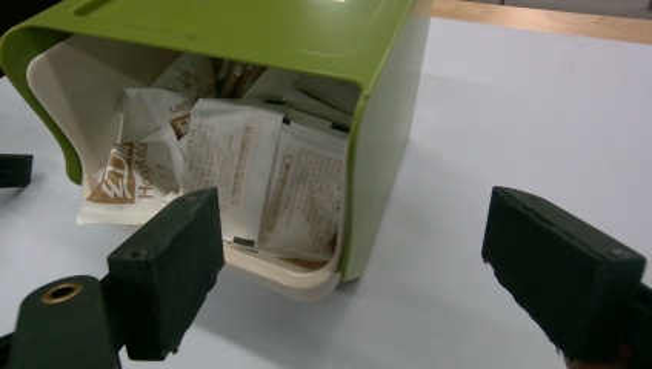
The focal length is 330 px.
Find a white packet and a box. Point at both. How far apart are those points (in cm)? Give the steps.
White packet: pixel (231, 137), depth ≈ 15.0 cm
Box: pixel (96, 46), depth ≈ 14.5 cm
Gap in the image plane ≈ 7.0 cm
Depth gap = 15.0 − 14.5 = 0.5 cm
Straight-line distance = √(gap in the image plane² + depth gap²) = √(7.0² + 0.5²) = 7.0 cm
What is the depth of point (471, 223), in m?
0.204
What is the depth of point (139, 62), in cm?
16.7
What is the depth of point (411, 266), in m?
0.190
